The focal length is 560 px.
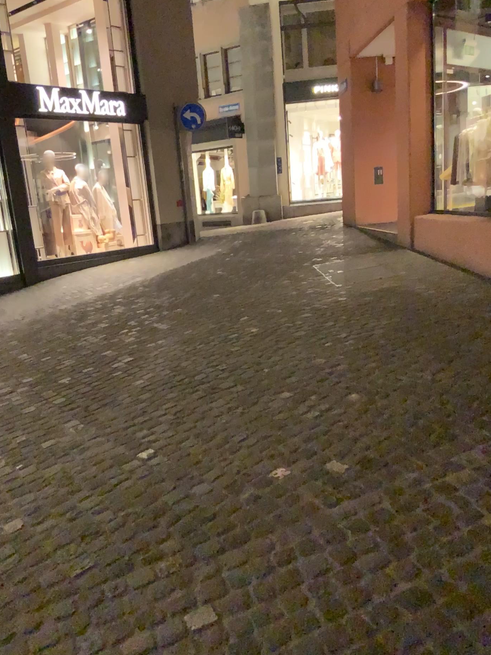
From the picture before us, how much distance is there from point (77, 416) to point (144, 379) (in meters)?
0.64

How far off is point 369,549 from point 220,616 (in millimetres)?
571

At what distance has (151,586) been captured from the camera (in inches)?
79.9

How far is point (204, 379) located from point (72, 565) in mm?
1903

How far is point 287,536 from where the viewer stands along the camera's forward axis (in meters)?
2.18

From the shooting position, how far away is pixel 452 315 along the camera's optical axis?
445cm

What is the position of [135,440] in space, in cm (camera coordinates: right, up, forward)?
(-62, -64, 322)

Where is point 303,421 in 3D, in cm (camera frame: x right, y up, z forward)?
(32, -52, 310)

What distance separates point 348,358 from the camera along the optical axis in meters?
3.89

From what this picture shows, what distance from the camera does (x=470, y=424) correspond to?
2.74 metres

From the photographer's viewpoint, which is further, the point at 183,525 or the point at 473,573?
the point at 183,525

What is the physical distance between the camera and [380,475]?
2464 mm

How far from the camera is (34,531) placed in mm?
2492

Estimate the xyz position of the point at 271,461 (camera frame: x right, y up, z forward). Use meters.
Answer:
(0.13, -0.65, 2.75)

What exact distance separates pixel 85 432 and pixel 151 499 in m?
1.01

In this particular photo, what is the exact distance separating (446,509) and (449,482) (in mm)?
181

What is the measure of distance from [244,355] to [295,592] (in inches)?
99.6

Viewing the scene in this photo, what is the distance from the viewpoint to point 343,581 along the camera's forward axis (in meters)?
1.90

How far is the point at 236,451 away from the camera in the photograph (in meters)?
2.92
